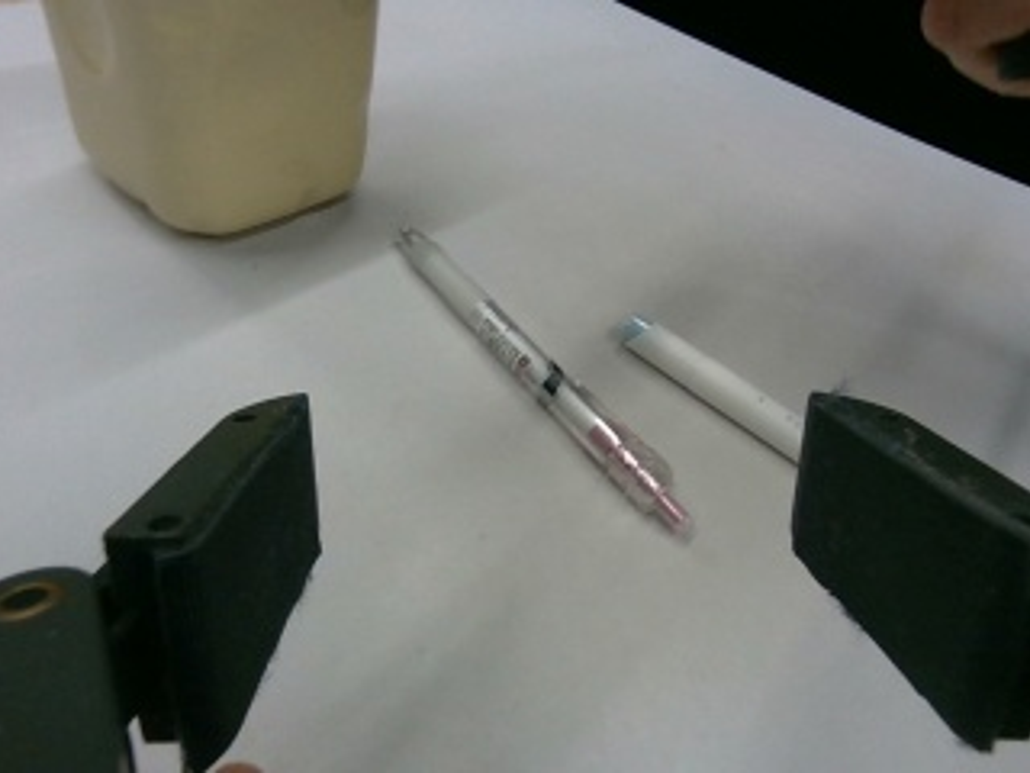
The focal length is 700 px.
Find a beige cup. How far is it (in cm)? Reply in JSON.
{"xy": [214, 85], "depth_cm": 19.6}
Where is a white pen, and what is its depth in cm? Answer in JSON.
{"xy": [712, 381], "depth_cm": 22.8}
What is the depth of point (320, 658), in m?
0.150
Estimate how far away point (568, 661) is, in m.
0.161
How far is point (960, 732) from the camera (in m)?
0.072
